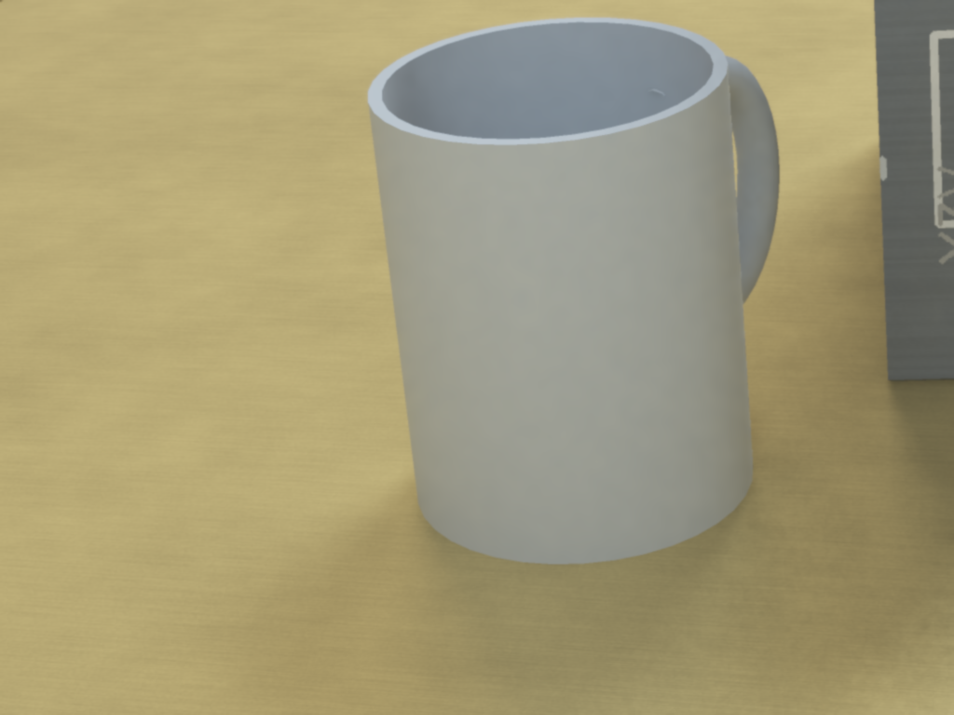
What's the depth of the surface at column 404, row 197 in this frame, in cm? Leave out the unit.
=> 55.6
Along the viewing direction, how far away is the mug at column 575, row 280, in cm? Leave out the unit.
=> 54.6
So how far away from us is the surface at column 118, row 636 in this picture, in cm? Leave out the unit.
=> 56.7
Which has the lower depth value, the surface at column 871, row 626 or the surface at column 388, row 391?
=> surface at column 871, row 626
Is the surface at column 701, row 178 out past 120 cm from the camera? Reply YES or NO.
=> NO
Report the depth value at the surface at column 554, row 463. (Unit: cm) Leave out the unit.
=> 56.5
